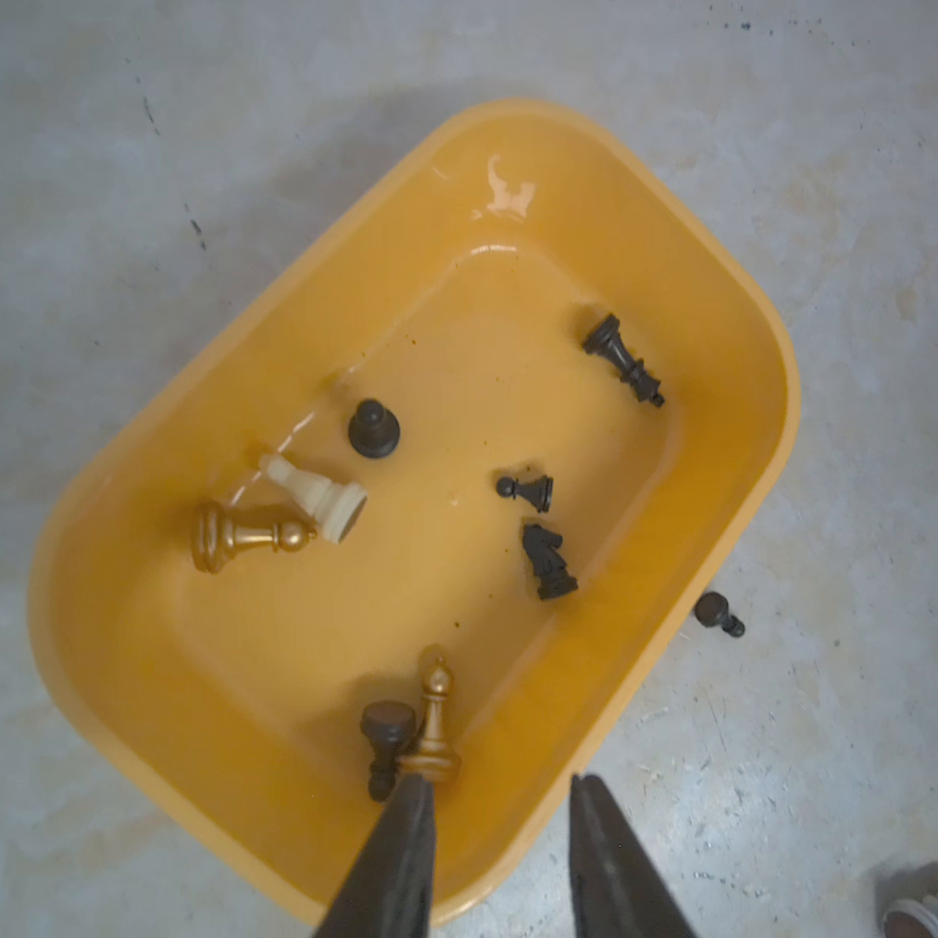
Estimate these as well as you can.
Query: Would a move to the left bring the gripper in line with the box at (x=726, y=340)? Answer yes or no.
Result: No.
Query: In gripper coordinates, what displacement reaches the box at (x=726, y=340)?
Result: Right 3.9 inches; up 1.6 inches; forward 5.9 inches.
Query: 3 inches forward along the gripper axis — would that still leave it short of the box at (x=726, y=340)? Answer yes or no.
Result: Yes.
